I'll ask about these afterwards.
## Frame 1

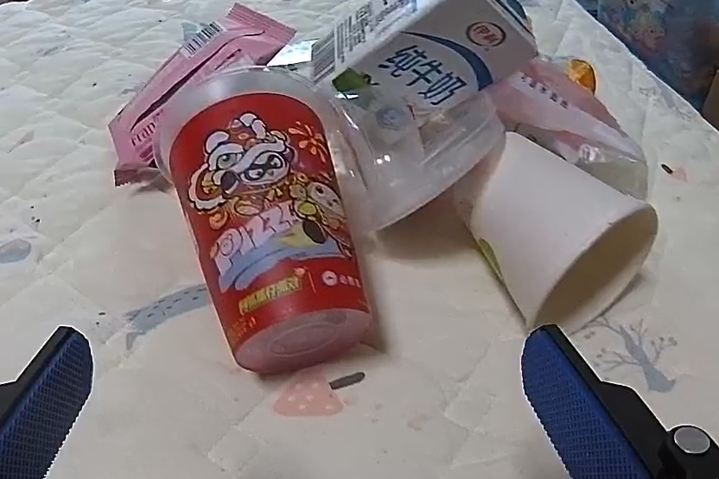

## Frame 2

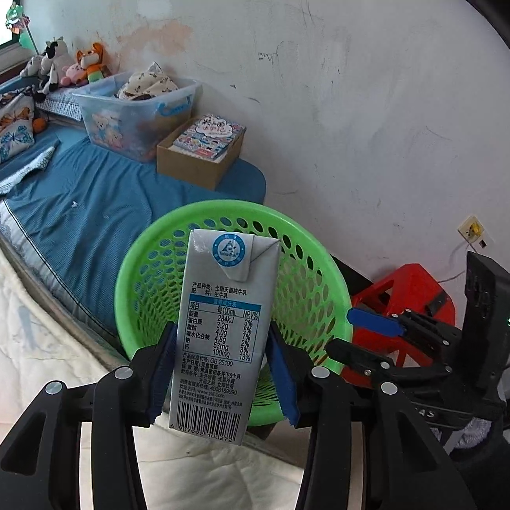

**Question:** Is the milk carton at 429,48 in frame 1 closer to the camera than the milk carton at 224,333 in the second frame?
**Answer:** No

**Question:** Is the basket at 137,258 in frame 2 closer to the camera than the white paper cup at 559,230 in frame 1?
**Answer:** No

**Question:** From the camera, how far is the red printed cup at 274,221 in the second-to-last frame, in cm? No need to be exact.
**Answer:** 20

